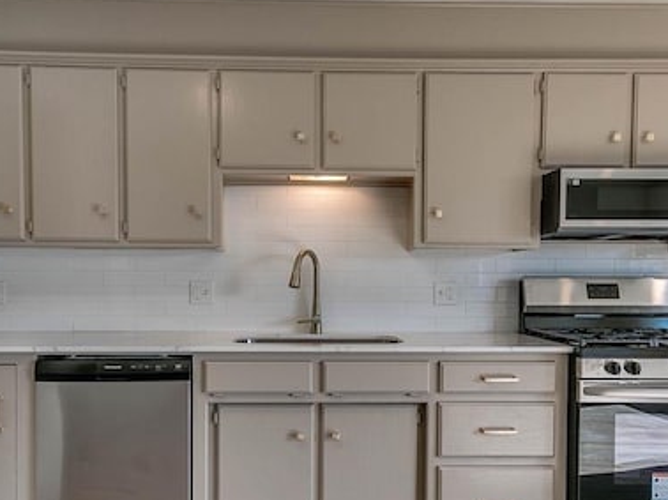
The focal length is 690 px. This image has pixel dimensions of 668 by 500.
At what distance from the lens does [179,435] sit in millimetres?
2713

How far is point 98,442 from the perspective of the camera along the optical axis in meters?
2.70

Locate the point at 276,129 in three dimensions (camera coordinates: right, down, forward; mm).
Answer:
(-251, -517, 3082)

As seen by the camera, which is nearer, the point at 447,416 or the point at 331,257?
the point at 447,416

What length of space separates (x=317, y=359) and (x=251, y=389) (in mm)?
290

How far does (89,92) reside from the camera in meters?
3.06

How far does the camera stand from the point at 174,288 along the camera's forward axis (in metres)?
3.35

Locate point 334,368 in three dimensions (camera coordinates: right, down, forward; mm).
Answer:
(4, 479, 2760)

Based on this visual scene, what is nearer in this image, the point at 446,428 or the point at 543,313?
the point at 446,428

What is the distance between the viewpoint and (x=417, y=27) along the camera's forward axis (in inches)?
127

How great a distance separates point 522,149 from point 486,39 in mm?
534

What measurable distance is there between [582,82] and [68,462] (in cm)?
271

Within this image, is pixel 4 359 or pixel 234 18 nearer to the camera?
pixel 4 359

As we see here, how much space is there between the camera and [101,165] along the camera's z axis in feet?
9.99

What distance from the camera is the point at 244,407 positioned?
9.05 ft

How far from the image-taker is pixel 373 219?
11.2 ft

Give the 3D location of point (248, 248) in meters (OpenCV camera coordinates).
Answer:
(-0.42, 0.00, 3.39)

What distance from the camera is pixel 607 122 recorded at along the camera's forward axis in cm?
314

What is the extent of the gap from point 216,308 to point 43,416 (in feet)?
3.15

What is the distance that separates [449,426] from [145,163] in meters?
1.71

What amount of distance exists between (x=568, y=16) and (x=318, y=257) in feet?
5.18
